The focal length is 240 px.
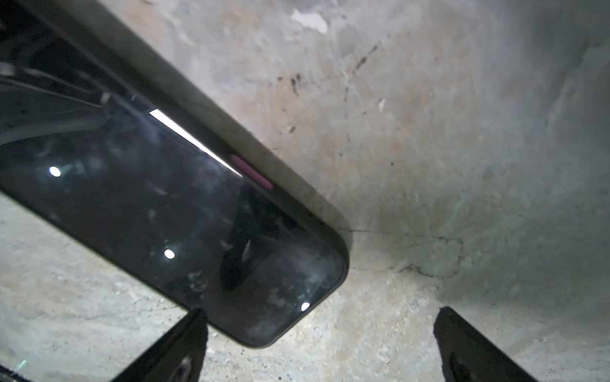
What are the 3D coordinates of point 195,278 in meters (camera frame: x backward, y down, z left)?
(-0.107, 0.036, 0.047)

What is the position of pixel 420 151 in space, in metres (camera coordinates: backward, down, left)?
(-0.079, -0.013, -0.040)

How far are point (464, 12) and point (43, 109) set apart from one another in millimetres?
136

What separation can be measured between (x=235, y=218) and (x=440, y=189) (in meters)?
0.076

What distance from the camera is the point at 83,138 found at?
8.8cm

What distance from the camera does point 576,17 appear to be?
0.059 meters

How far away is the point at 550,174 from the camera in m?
0.074

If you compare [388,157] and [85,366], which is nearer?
[388,157]

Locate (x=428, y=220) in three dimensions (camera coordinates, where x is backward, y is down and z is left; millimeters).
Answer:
(-88, 10, -47)

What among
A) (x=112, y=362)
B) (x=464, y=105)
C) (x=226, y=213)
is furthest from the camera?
(x=112, y=362)

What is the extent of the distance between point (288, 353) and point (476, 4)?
0.156m

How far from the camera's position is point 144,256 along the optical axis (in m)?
0.106

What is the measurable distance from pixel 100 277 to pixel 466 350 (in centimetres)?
16.6

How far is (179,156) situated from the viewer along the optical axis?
85 millimetres

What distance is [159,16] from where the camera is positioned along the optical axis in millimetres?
77

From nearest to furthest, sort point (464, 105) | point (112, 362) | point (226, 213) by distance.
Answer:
point (464, 105) < point (226, 213) < point (112, 362)

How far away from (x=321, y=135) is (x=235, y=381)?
148 millimetres

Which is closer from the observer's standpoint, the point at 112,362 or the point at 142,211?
the point at 142,211

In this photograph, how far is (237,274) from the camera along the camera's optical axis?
10.2cm

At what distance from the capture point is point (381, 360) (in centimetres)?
12.1

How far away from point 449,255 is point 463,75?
0.204ft

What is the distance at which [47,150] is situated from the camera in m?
0.092

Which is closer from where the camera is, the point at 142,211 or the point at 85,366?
the point at 142,211
